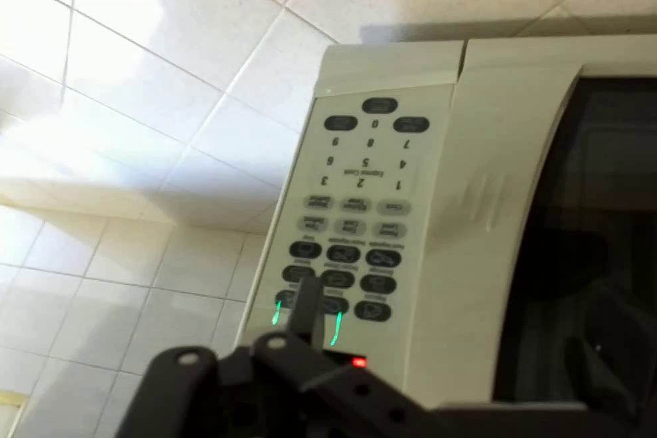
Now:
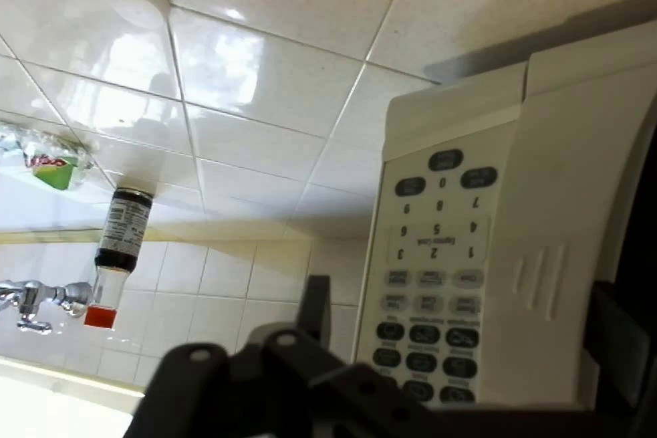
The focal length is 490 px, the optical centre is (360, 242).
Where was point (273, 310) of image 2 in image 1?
[114, 293]
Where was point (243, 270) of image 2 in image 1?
[84, 252]
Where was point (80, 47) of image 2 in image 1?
out of view
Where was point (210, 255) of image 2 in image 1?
[45, 230]
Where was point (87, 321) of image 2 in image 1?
out of view
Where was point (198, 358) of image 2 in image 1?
on the gripper
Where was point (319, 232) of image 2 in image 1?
[185, 215]
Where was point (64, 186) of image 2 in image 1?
out of view
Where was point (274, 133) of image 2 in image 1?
[168, 73]
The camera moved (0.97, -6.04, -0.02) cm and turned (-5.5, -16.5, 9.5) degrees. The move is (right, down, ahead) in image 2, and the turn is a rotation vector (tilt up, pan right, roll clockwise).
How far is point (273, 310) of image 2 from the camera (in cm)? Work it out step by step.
In image 1: (114, 293)
Lens distortion: small
With the camera's turn undone = (114, 293) rotated by (5.5, 16.5, -9.5) degrees = (280, 268)
Disparity in y = 268 - 310 = -42 px
Pixels from centre = 268 - 242 = 26 px
Depth = (focal length * move down - pixels from centre * move ahead) / disparity = (490 * (-6.04) - 26 * (-0.02)) / (-42) = (-2959.6 - (-0.52)) / (-42) = -2959.08 / (-42) = 70.5 cm
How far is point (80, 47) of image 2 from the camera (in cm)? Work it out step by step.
In image 1: out of view, so can't triangulate
Estimated depth ≈ 30.5 cm
